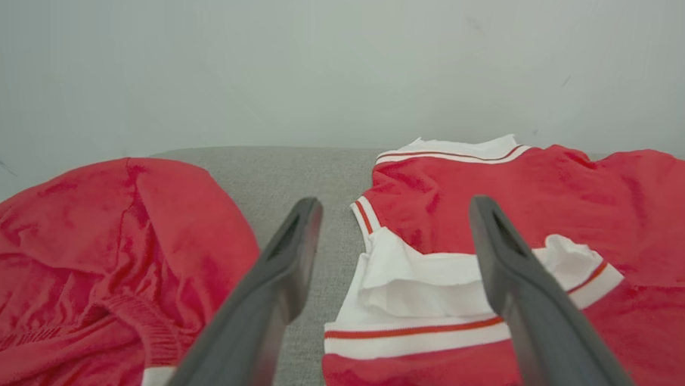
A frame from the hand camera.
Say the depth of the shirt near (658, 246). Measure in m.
roughly 0.229 metres
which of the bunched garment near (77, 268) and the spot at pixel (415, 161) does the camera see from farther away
the spot at pixel (415, 161)
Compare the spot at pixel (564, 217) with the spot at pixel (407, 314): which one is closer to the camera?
the spot at pixel (407, 314)
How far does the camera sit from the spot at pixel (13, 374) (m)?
roughly 0.195 metres
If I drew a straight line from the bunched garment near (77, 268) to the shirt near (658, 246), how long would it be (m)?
roughly 0.371 metres
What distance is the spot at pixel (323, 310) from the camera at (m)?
roughly 0.218 metres
